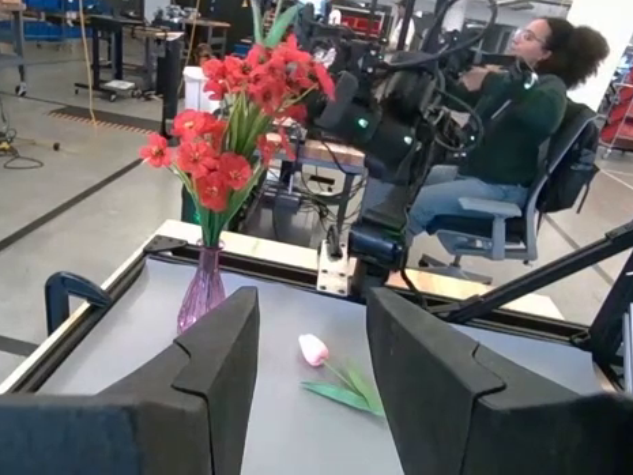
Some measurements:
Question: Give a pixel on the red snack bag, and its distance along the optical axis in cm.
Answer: Not in this picture.

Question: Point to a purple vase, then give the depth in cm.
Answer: column 202, row 287, 53.5 cm

